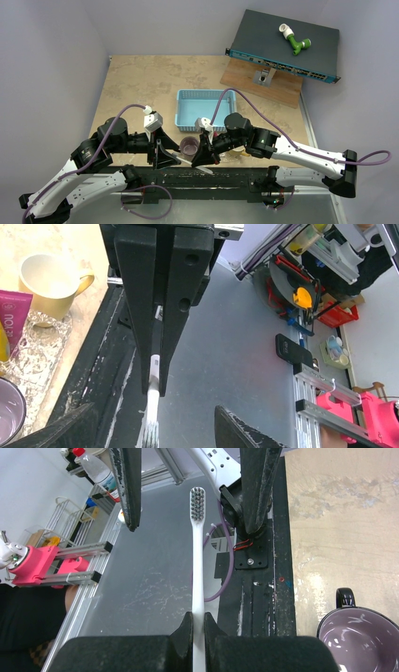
How far to go forward till I'm level with the pink toothpaste tube at 10,306? Use centimetres. -> Approximately 17.8 cm.
What's the sideways correction so the jaws line up with the pink toothpaste tube at 10,306? Use centimetres. -> Looks like 17.5 cm left.
